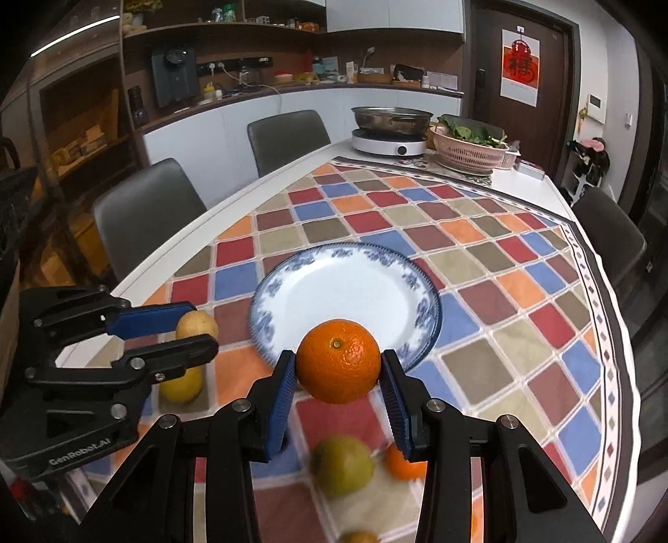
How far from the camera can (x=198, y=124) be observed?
795 mm

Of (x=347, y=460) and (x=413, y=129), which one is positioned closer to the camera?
(x=347, y=460)

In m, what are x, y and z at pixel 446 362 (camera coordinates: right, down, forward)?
(0.113, 0.077, 0.243)

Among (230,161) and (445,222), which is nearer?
(445,222)

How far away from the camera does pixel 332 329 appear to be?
4.55 inches

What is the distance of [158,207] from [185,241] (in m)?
0.431

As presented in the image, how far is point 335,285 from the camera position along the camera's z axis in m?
0.325

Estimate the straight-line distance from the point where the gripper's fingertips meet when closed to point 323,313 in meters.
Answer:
0.167

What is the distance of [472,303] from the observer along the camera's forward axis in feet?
0.973

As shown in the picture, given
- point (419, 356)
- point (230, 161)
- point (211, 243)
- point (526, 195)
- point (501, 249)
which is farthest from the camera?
point (230, 161)

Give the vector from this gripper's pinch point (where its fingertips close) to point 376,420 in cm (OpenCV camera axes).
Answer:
(3.3, 8.2, 7.7)

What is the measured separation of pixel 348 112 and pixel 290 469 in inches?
85.12

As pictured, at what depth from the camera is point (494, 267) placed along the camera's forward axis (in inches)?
13.51

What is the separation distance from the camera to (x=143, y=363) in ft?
0.269

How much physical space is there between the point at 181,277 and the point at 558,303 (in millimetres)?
591

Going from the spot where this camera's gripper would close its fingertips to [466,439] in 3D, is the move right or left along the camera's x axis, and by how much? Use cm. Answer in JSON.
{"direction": "right", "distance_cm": 3.4}

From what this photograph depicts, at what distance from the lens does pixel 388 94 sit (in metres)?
1.472

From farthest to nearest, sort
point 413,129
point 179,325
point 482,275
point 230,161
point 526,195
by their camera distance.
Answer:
1. point 230,161
2. point 413,129
3. point 526,195
4. point 482,275
5. point 179,325

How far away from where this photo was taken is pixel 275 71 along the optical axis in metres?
1.329

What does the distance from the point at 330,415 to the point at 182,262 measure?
354mm

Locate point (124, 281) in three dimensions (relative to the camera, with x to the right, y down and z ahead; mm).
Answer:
(-398, -12, 359)

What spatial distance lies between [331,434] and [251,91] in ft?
5.425

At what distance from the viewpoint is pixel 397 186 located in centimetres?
55.0

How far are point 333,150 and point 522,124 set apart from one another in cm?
191.5

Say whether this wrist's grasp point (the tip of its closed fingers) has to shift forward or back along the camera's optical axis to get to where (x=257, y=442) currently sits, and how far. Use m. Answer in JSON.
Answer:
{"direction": "back", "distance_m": 0.070}

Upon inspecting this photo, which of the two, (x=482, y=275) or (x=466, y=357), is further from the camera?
(x=482, y=275)

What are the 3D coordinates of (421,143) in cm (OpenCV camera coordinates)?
(26.0, -44.8, 67.6)
